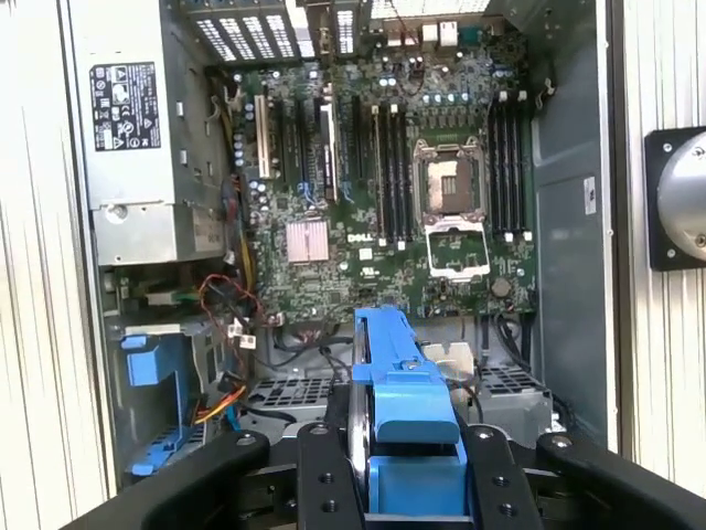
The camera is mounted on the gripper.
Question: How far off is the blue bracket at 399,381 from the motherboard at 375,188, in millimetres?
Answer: Roughly 379mm in a straight line.

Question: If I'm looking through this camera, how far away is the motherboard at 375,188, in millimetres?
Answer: 469mm or so.

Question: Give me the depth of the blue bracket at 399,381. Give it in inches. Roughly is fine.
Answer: I'd estimate 4in.

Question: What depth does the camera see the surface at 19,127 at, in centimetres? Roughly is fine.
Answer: I'd estimate 49cm.

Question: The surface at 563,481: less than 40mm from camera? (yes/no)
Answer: no

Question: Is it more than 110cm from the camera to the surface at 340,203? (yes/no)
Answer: no

